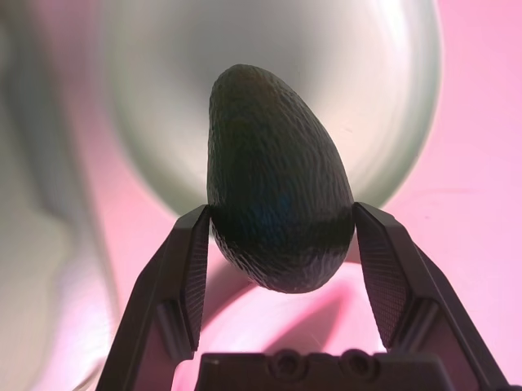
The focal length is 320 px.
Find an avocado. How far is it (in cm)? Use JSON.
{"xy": [280, 193], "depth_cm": 11.1}
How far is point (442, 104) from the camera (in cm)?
22.2
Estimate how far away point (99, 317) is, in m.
0.18
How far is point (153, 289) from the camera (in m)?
0.09
